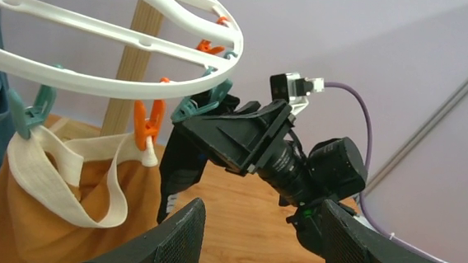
Should you shift left or right to be lined up with the teal clip at (25, 117)? left
How far are the tips of the gripper jaws from the orange clip at (147, 128)? 18.5 centimetres
Estimate the distance between the camera and the teal clip at (25, 117). 23.9 centimetres
